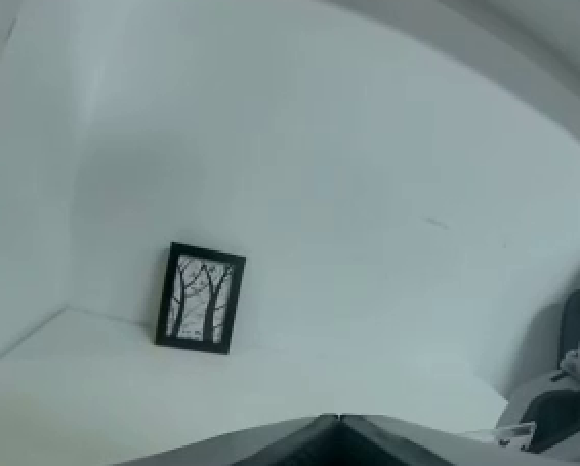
point <60, 321> range from camera	40.0 centimetres
relative depth point <367, 95> wrt point <564, 376>	28.4 centimetres
real distance point <367, 95> to point <496, 206>	31.5 centimetres
point <496, 206> range from camera	50.2 centimetres
point <236, 323> distance from viewpoint	48.2 centimetres
